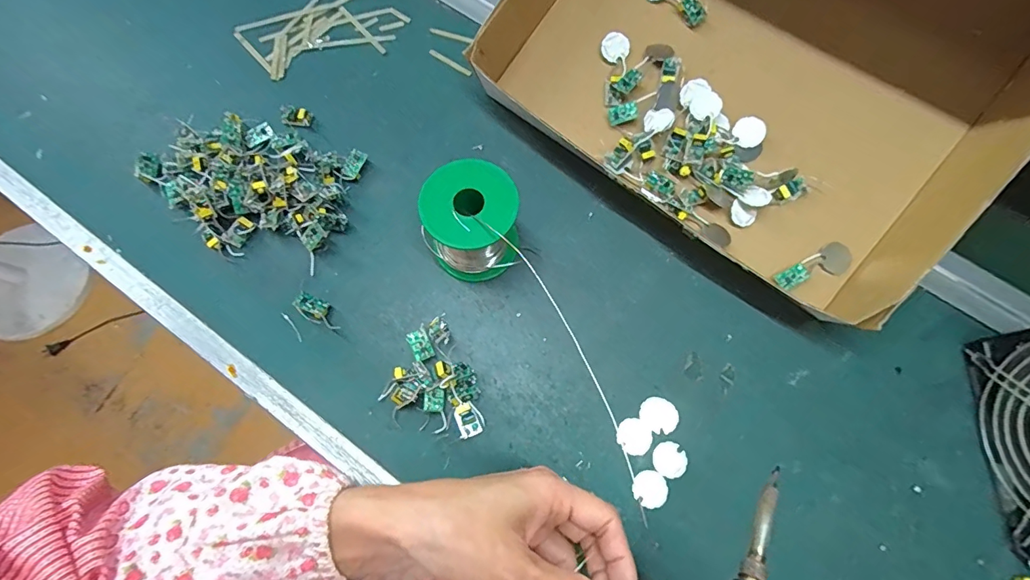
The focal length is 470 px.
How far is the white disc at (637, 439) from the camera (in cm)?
34.3
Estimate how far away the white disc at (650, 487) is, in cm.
33.4
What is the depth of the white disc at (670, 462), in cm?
34.0
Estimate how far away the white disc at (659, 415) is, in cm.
34.9
